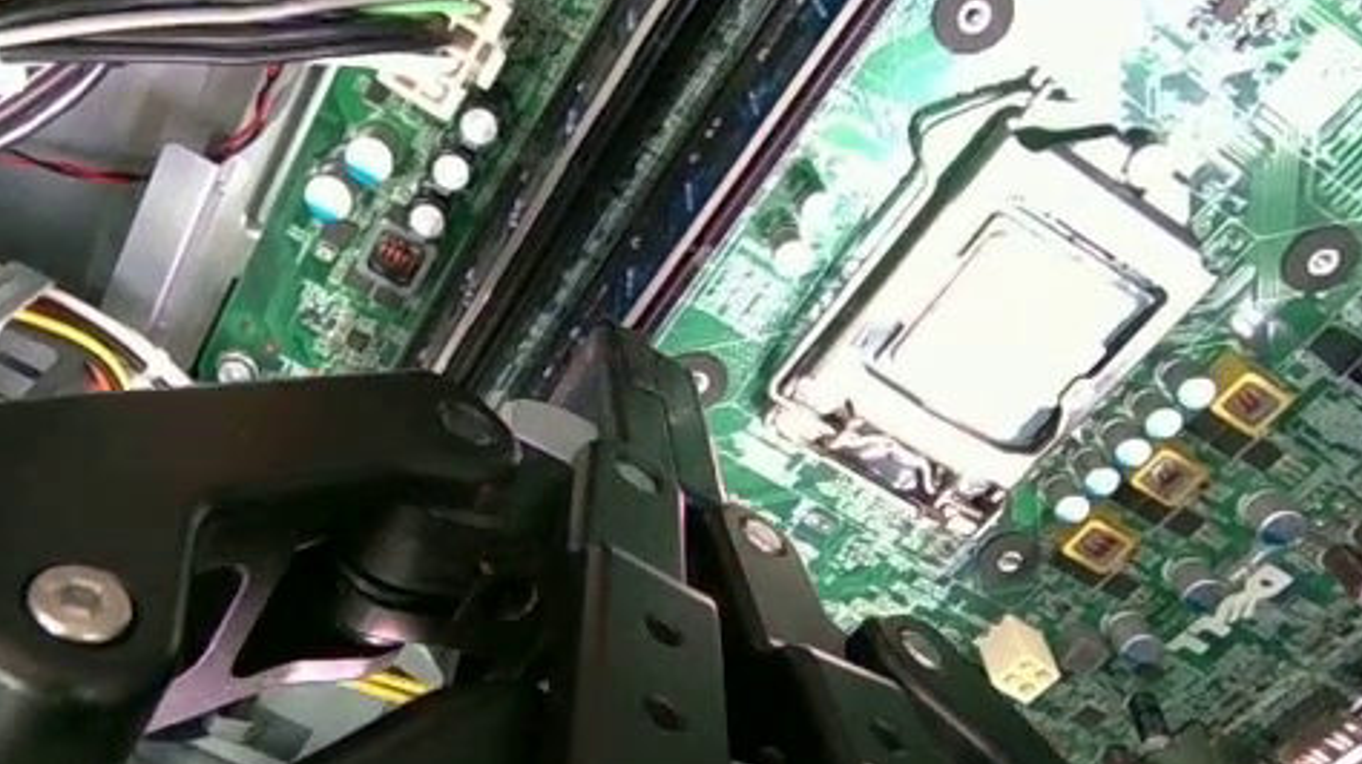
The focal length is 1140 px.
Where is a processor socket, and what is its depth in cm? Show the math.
Location: (1018, 280)
Opposite edges: (824, 452), (1131, 145)
Apparent size = √((1131 − 824)² + (452 − 145)²) = 434 px
True size ≈ 7.1 cm
Depth = focal length × true size / apparent size = 1140 × 7.1 / 434 = 18.6 cm
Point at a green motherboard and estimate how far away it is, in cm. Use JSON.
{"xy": [1127, 24], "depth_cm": 17.1}
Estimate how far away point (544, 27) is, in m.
0.176
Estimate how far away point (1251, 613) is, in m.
0.231
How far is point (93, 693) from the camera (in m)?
0.068
